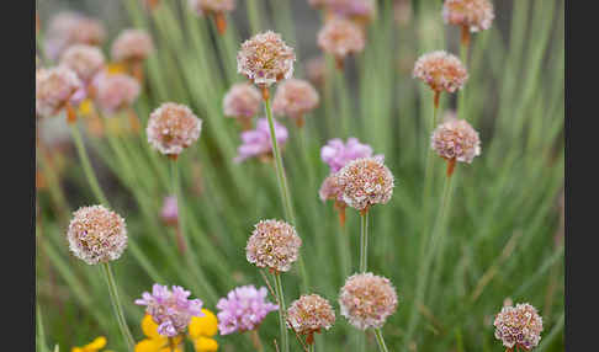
(1) the green flower stem seen at (88, 165) or the pale pink floret seen at (170, 308) nearer to camera
Answer in a sentence.
Solution: Of the two, the green flower stem seen at (88, 165) and the pale pink floret seen at (170, 308), the one nearest the camera is the pale pink floret.
(2) Quick one: is the pale pink floret seen at (170, 308) under 10 mm wide? Reply YES or NO.
Solution: NO
